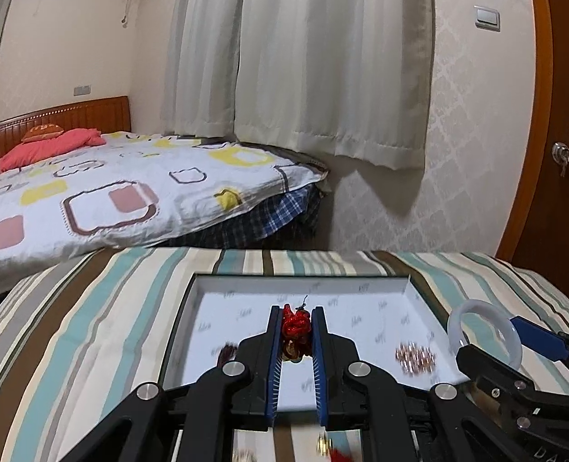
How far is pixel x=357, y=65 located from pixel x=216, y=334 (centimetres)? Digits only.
93.0
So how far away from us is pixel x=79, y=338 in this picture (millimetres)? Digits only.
266
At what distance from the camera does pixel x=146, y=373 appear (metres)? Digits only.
0.246
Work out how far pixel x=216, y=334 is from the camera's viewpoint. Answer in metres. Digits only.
0.315
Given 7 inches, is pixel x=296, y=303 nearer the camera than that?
nope
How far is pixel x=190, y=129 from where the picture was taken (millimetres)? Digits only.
1387
